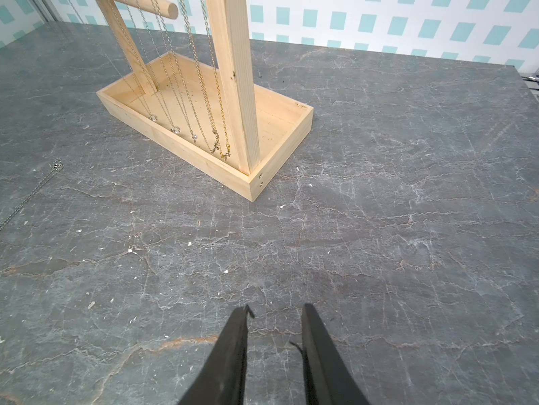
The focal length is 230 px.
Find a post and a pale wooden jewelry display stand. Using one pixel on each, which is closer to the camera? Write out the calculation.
Post: pixel (242, 125), depth ≈ 21.6 cm
Pale wooden jewelry display stand: pixel (268, 121), depth ≈ 36.5 cm
Comparison: 21.6 < 36.5
Closer: post
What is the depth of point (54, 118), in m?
0.381
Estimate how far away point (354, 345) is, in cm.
20.1
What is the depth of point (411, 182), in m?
0.299
